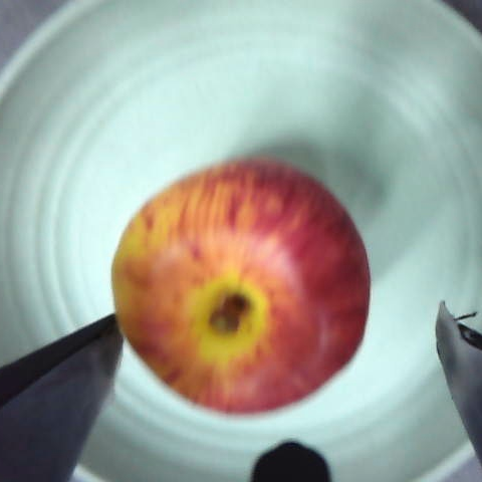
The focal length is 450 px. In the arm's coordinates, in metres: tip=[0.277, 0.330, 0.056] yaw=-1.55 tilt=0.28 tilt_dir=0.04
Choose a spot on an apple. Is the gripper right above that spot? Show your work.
Apple: pixel (241, 273)
Where the gripper would land: (283, 327)
Error right in the picture: about -0.010 m
Error up in the picture: about 0.021 m
Picture right, in the arm's axes = (cos(yaw), sin(yaw)) = (cos(-1.55), sin(-1.55)) = (0.021, -1.000)
Picture up, in the arm's axes = (-sin(yaw), cos(yaw)) = (1.000, 0.021)
Move = error right * picture right + error up * picture up = -0.010 * (0.021, -1.000) + 0.021 * (1.000, 0.021) = (0.021, 0.010) m
Goal = tip + move = (0.277, 0.330) + (0.021, 0.010) = (0.298, 0.340) m
Distance to move = sqrt(0.021^2 + 0.010^2) = 0.023 m
Lined up (within 0.02 m)? 0.023 >= 0.02, so no
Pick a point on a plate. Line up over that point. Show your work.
Plate: pixel (384, 95)
Where the gripper would land: (283, 327)
Error right in the picture: about 0.035 m
Error up in the picture: about 0.074 m
Picture right, in the arm's axes = (cos(yaw), sin(yaw)) = (cos(-1.55), sin(-1.55)) = (0.021, -1.000)
Picture up, in the arm's axes = (-sin(yaw), cos(yaw)) = (1.000, 0.021)
Move = error right * picture right + error up * picture up = 0.035 * (0.021, -1.000) + 0.074 * (1.000, 0.021) = (0.075, -0.033) m
Goal = tip + move = (0.277, 0.330) + (0.075, -0.033) = (0.352, 0.297) m
Distance to move = sqrt(0.075^2 + (-0.033)^2) = 0.082 m
Lined up before the move (within 0.02 m)? 0.082 >= 0.02, so no
